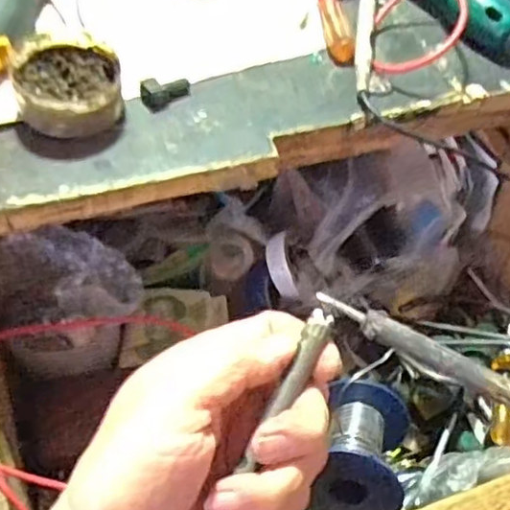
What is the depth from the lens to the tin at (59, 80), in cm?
33.6
